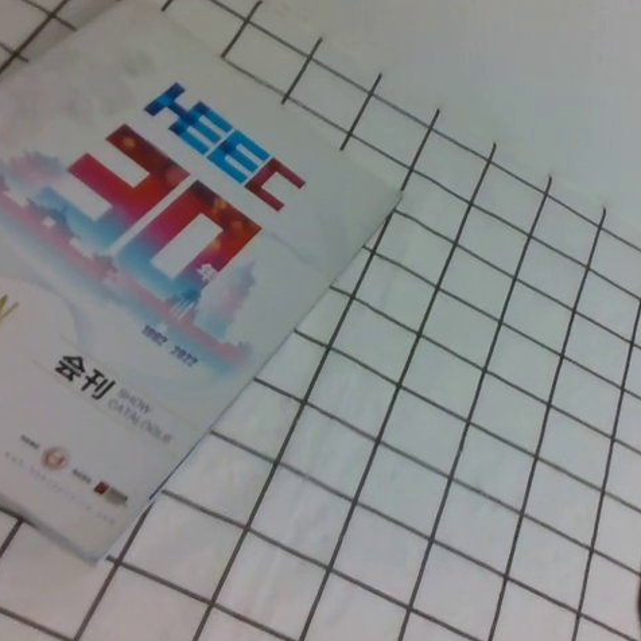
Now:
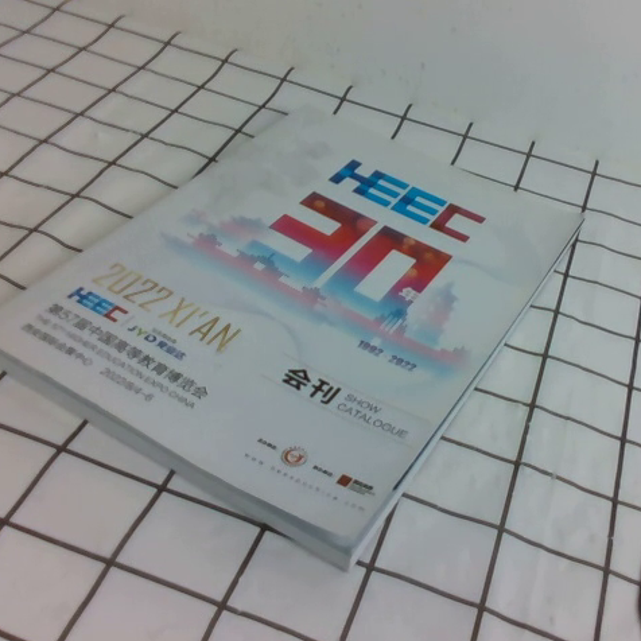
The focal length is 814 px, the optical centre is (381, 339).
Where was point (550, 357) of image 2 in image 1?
[333, 349]
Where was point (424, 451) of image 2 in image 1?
[187, 455]
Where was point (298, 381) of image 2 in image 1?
[71, 371]
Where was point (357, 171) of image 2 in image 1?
[178, 100]
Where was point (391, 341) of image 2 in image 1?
[177, 328]
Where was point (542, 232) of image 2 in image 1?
[358, 201]
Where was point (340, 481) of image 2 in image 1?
[96, 488]
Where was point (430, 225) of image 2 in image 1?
[245, 185]
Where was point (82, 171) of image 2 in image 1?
out of view
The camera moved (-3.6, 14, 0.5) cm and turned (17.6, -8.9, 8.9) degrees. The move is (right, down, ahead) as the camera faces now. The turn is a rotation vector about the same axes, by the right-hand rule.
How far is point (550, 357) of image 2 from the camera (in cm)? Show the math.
In image 1: (333, 349)
Lens distortion: small
Corrected for the turn = (333, 349) rotated by (-17.6, 8.9, -8.9) degrees = (484, 606)
Disparity in y = 606 - 357 = 249 px
Pixels from centre = 606 - 339 = 267 px
Depth = (focal length · move down - pixels from centre · move ahead) / disparity = (814 · 14 - 267 · 0.5) / 249 = (11396 - 133.5) / 249 = 11262.5 / 249 = 45.2 cm
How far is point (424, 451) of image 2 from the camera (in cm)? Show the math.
In image 1: (187, 455)
Lens distortion: small
Corrected for the turn = (187, 455) rotated by (-17.6, 8.9, -8.9) degrees = (347, 746)
Disparity in y = 746 - 451 = 295 px
Pixels from centre = 746 - 339 = 407 px
Depth = (focal length · move down - pixels from centre · move ahead) / disparity = (814 · 14 - 407 · 0.5) / 295 = (11396 - 203.5) / 295 = 11192.5 / 295 = 37.9 cm
